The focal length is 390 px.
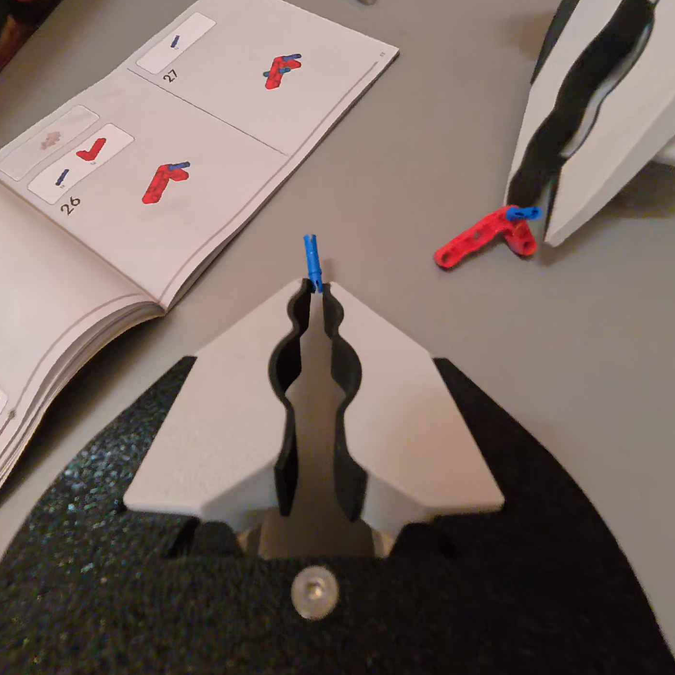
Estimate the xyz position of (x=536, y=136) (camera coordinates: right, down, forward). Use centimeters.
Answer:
(8.3, -8.5, 16.5)

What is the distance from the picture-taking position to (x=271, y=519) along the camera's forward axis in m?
0.14

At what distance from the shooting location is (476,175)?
0.635ft

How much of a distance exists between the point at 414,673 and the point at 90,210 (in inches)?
8.16

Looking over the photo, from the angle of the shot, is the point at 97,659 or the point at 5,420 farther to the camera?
the point at 5,420

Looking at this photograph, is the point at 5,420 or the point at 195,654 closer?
the point at 195,654

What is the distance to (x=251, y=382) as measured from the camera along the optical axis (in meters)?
0.09

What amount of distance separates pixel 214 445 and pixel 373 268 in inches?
4.75

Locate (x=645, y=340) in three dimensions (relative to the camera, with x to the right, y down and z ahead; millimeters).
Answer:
(127, 1, 168)

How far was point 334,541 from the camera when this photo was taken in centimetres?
14.0

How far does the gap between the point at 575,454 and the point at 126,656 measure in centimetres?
15.7

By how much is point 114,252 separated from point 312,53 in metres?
0.16

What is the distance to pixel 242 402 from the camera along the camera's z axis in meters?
0.08

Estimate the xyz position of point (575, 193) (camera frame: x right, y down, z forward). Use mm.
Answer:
(87, -53, 145)

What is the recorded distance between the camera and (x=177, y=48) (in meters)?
0.22

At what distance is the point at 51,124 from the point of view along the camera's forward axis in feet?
0.64

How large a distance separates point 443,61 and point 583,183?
0.428 ft

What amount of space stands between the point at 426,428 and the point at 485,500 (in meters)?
0.02

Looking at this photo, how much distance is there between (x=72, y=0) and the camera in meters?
0.23

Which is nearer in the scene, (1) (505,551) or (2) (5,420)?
(1) (505,551)

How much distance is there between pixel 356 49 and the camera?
8.62 inches
